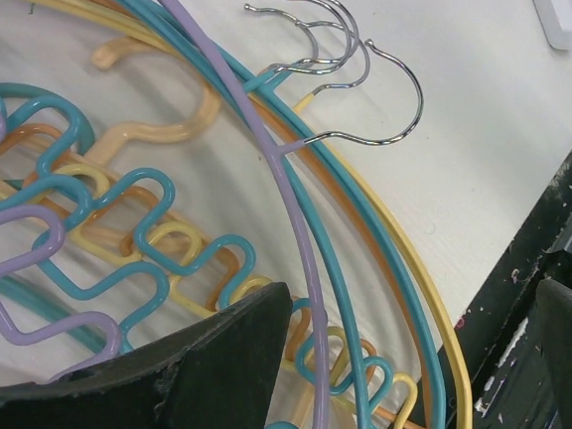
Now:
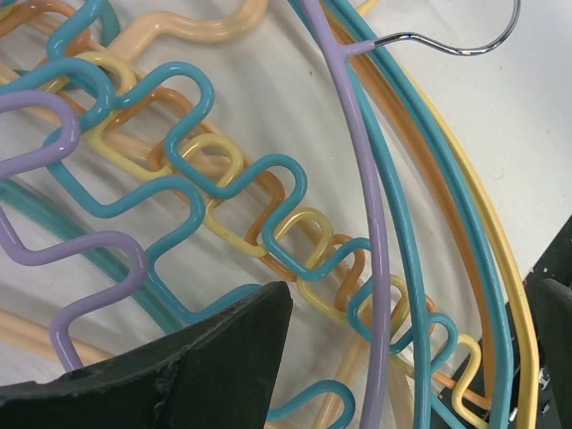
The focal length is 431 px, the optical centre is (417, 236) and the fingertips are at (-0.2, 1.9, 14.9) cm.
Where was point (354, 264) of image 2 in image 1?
[301, 319]
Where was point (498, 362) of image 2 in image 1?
[433, 396]
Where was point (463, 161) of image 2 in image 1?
[391, 225]
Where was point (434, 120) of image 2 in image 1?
[363, 192]
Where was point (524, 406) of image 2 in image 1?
out of view
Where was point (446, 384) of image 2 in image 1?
[389, 419]
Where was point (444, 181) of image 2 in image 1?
[375, 240]
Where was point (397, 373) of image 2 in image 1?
[346, 413]
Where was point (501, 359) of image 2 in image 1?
[435, 393]
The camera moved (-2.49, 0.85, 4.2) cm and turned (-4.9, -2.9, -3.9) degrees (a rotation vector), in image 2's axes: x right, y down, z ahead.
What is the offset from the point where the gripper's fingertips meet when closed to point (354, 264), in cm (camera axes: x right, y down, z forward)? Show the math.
In image 1: (301, 319)
Lens distortion: small
Without the rotation = (301, 319) rotated by (4.9, 2.9, 3.9) degrees = (321, 273)
Disparity in x = 321 - 354 = -33 px
Pixels from centre = 321 - 417 = -96 px
Depth = (focal length · move right - pixels from centre · move ahead) / disparity = (431 · (-2.49) - (-96) · 4.2) / (-33) = (-1073.19 - (-403.2)) / (-33) = -669.99 / (-33) = 20.3 cm
Right of the camera = (x - centre x) · depth / focal length = (354 - 417) · 20.3 / 431 = -3.0 cm
Down from the camera = (y - centre y) · depth / focal length = (264 - 236) · 20.3 / 431 = 1.3 cm
From the fingertips = (right, down, depth) - fingertips = (-3.0, 1.3, 20.3) - (-0.2, 1.9, 14.9) = (-2.8, -0.6, 5.4) cm
Between the fingers? no
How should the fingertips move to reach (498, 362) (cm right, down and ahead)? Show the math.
In image 1: (433, 396)
Lens distortion: small
Without the rotation = (433, 396) rotated by (4.9, 2.9, 3.9) degrees = (445, 357)
Disparity in x = 445 - 498 = -53 px
Pixels from centre = 445 - 417 = 28 px
Depth = (focal length · move right - pixels from centre · move ahead) / disparity = (431 · (-2.49) - 28 · 4.2) / (-53) = (-1073.19 - 117.6) / (-53) = -1190.79 / (-53) = 22.5 cm
Right of the camera = (x - centre x) · depth / focal length = (498 - 417) · 22.5 / 431 = 4.2 cm
Down from the camera = (y - centre y) · depth / focal length = (362 - 236) · 22.5 / 431 = 6.6 cm
From the fingertips = (right, down, depth) - fingertips = (4.2, 6.6, 22.5) - (-0.2, 1.9, 14.9) = (4.4, 4.7, 7.6) cm
Between the fingers? no
